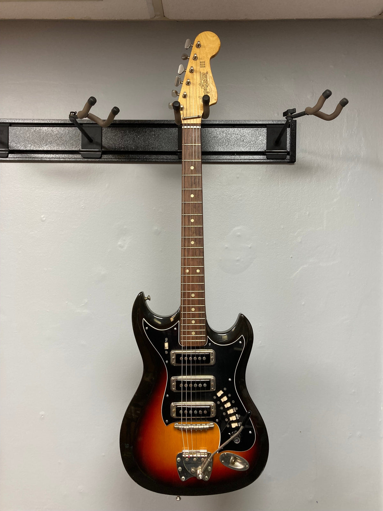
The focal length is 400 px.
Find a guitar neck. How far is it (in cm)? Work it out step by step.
Location: (192, 241)
Opposite edges: (191, 125), (192, 346)
Size in the image = √((192 - 191)² + (346 - 125)²) = 221 px
Real size ≈ 44.9 cm
Distance from the camera = focal length × real size / size in the image = 400 × 44.9 / 221 = 81.3 cm
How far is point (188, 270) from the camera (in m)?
0.814
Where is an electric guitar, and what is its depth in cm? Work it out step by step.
Location: (191, 357)
Opposite edges: (191, 493), (199, 35)
Size in the image = √((199 - 191)² + (493 - 35)²) = 458 px
Real size ≈ 90.0 cm
Distance from the camera = focal length × real size / size in the image = 400 × 90.0 / 458 = 78.6 cm
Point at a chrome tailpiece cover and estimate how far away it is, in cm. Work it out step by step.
Location: (193, 464)
Opposite edges: (176, 461), (211, 468)
Size in the image = √((211 - 176)² + (468 - 461)²) = 36 px
Real size ≈ 7.0 cm
Distance from the camera = focal length × real size / size in the image = 400 × 7.0 / 36 = 77.8 cm
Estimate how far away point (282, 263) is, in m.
0.949
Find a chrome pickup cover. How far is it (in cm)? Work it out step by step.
Location: (192, 383)
Opposite edges: (170, 384), (215, 383)
Size in the image = √((215 - 170)² + (384 - 383)²) = 45 px
Real size ≈ 8.8 cm
Distance from the camera = focal length × real size / size in the image = 400 × 8.8 / 45 = 78.2 cm
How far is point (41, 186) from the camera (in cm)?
95.4
